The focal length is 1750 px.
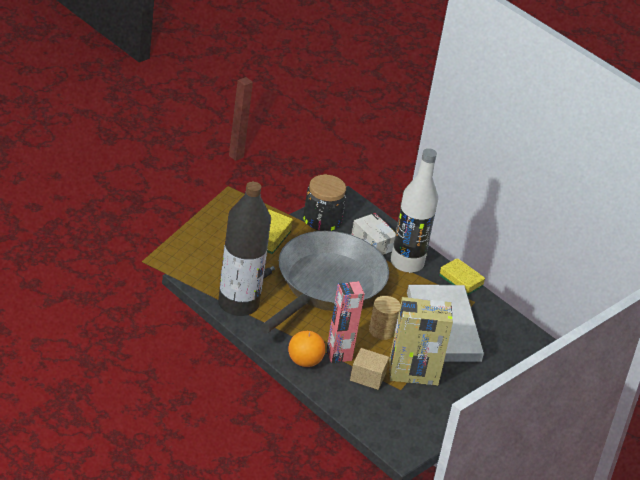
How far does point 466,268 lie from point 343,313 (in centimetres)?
44.6

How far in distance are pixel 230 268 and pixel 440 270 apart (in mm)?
515

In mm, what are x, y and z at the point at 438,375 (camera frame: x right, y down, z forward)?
(242, 276, 3562)

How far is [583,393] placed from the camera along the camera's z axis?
3.52 metres

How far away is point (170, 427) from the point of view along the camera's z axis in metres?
4.64

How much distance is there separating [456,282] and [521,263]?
339 mm

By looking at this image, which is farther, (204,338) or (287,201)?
(287,201)

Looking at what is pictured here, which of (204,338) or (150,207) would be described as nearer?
(204,338)

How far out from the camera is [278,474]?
4.56 m

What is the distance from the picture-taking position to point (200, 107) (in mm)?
5796

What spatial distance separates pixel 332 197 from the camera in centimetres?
386.4

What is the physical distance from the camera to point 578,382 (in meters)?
3.47

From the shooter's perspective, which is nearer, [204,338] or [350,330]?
[350,330]

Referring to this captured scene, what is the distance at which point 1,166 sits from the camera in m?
5.42

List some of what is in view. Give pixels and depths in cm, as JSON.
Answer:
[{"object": "box", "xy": [374, 232], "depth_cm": 387.4}, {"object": "sponge", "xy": [462, 276], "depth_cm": 382.6}]

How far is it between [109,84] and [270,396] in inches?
60.10

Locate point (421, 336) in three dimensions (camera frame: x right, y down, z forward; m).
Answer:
(0.203, 0.193, 3.495)

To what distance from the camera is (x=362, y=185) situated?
557.5cm
